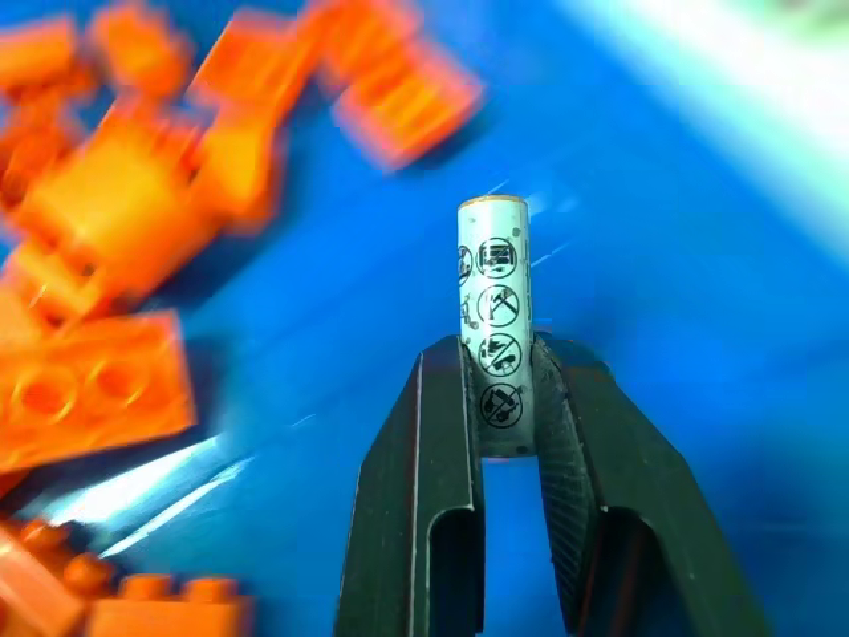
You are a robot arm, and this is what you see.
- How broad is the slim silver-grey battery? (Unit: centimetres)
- 1.2 cm
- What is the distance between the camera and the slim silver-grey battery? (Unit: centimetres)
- 9.2 cm
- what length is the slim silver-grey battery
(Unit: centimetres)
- 4.6 cm
